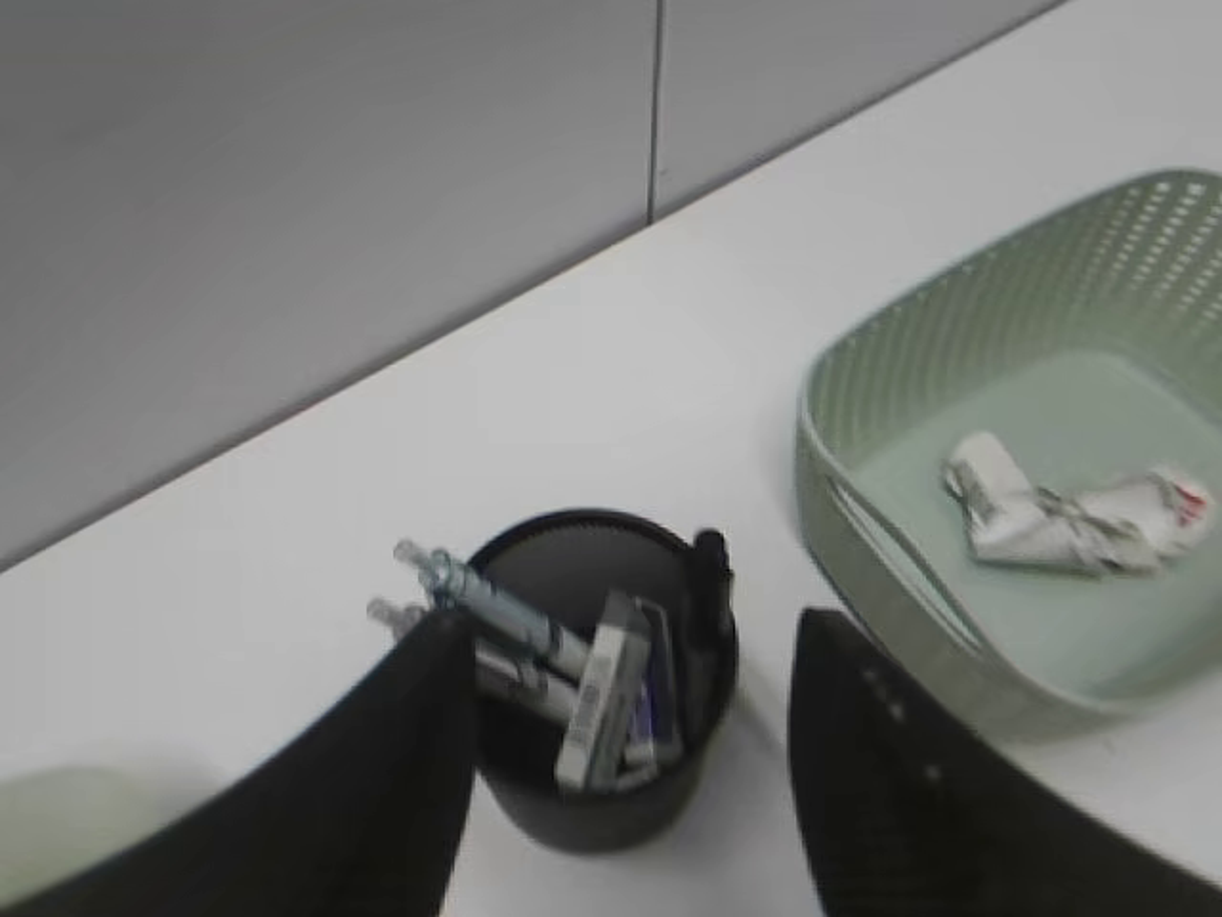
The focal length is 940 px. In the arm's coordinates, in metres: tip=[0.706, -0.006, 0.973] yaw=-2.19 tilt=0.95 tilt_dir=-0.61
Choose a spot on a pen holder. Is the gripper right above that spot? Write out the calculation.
Pen holder: at (589, 824)
Where the gripper would land: (628, 907)
Gap right in the picture ≈ -0.010 m
Gap up in the picture ≈ 0.011 m
Picture right, in the arm's axes = (cos(yaw), sin(yaw)) = (cos(-2.19), sin(-2.19)) = (-0.580, -0.814)
Picture up, in the arm's axes = (-sin(yaw), cos(yaw)) = (0.814, -0.580)
Move = gap right × picture right + gap up × picture up = -0.010 × (-0.580, -0.814) + 0.011 × (0.814, -0.580) = (0.015, 0.002) m
Goal = tip + move = (0.706, -0.006) + (0.015, 0.002) = (0.721, -0.004) m
Length of the move = √(0.015² + 0.002²) = 0.015 m
Lined up (within 0.02 m)? 0.015 < 0.02, so yes
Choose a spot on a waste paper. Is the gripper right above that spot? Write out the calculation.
Waste paper: at (1070, 518)
Where the gripper would land: (628, 907)
Gap right in the picture ≈ 0.163 m
Gap up in the picture ≈ 0.127 m
Picture right, in the arm's axes = (cos(yaw), sin(yaw)) = (cos(-2.19), sin(-2.19)) = (-0.580, -0.814)
Picture up, in the arm's axes = (-sin(yaw), cos(yaw)) = (0.814, -0.580)
Move = gap right × picture right + gap up × picture up = 0.163 × (-0.580, -0.814) + 0.127 × (0.814, -0.580) = (0.009, -0.206) m
Goal = tip + move = (0.706, -0.006) + (0.009, -0.206) = (0.715, -0.212) m
Length of the move = √(0.009² + (-0.206)²) = 0.206 m
Lined up (within 0.02 m)? 0.206 ≥ 0.02, so no
